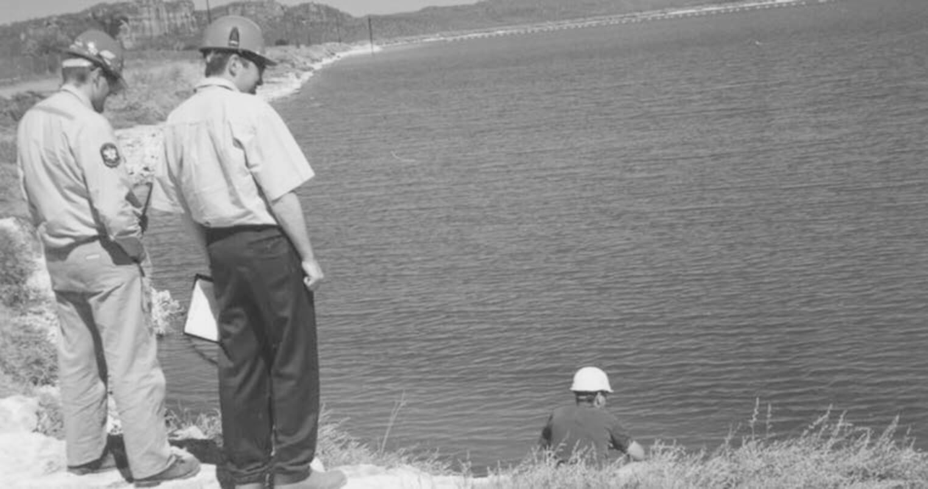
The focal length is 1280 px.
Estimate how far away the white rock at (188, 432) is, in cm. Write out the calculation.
Endpoints: (172, 437), (207, 436)
Physical span ≈ 20.6 cm
Span in pixels = √((207 - 172)² + (437 - 436)²) = 35 px
Distance from the camera = focal length · physical span / span in pixels = 1280 · 20.6 / 35 = 753.4 cm
